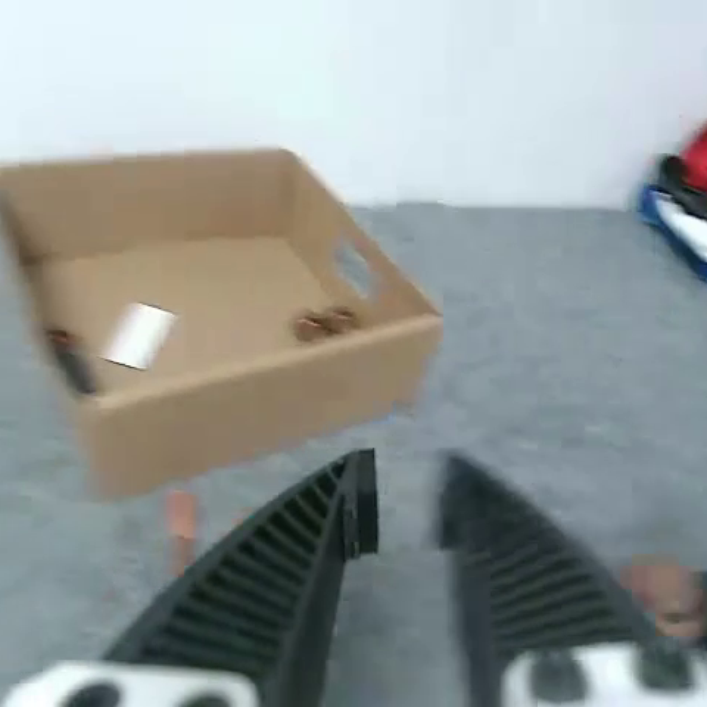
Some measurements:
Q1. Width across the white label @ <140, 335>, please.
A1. 1 in.

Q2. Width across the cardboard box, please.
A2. 8 in.

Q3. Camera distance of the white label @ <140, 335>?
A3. 15 in.

